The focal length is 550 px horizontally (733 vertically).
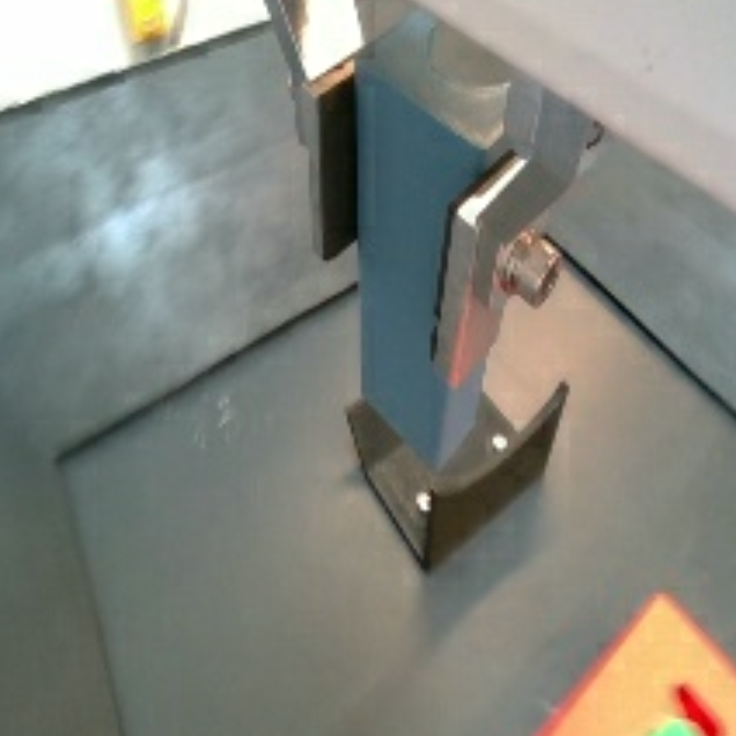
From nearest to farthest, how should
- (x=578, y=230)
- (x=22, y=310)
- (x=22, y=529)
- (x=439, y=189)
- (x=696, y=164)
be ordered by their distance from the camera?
(x=696, y=164), (x=439, y=189), (x=22, y=529), (x=22, y=310), (x=578, y=230)

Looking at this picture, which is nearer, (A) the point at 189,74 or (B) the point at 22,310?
(B) the point at 22,310

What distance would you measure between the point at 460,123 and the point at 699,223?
48.3 centimetres

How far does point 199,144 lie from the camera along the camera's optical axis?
0.488m

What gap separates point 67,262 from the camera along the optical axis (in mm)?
442

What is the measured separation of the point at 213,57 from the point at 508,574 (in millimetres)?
418

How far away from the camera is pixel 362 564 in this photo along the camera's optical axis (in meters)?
0.389

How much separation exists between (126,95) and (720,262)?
1.739ft

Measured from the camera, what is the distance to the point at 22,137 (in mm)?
434

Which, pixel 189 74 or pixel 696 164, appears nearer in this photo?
pixel 696 164

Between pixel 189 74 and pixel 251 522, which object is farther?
pixel 189 74

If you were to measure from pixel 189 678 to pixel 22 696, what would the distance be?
94 millimetres

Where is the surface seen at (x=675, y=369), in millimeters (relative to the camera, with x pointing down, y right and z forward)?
(1, 278, 491)

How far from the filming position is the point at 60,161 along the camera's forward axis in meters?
0.444

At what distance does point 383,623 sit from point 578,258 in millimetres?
360

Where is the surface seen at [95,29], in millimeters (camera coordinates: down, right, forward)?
(-234, -252, 505)

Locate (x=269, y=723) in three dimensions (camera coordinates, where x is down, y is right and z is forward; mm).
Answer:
(166, -62, 330)

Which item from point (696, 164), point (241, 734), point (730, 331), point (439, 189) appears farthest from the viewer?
point (730, 331)

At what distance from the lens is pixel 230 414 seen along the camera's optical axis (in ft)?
1.524

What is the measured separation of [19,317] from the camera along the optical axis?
0.426 metres

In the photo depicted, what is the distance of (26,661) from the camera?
30.6 centimetres

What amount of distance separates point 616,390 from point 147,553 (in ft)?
1.309

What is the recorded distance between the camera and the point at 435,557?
375 millimetres
